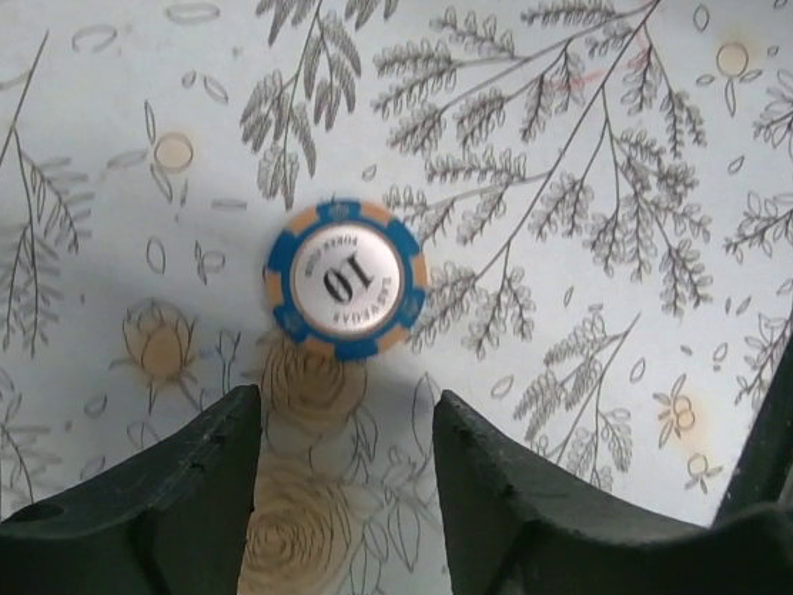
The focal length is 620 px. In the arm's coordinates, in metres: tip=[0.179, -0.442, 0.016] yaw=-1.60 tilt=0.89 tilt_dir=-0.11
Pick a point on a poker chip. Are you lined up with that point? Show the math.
Poker chip: at (347, 276)
Spot straight below the gripper: (341, 400)
Gap right in the image ≈ 0.001 m
Gap up in the image ≈ 0.031 m
Image right, in the arm's axes = (cos(yaw), sin(yaw)) = (cos(-1.60), sin(-1.60)) = (-0.029, -1.000)
Image up, in the arm's axes = (-sin(yaw), cos(yaw)) = (1.000, -0.029)
Move = gap right · image right + gap up · image up = 0.001 · (-0.029, -1.000) + 0.031 · (1.000, -0.029) = (0.031, -0.002) m
Goal = tip + move = (0.179, -0.442) + (0.031, -0.002) = (0.210, -0.444) m
Distance to move = √(0.031² + (-0.002)²) = 0.031 m
Lined up (within 0.02 m)? 0.031 ≥ 0.02, so no
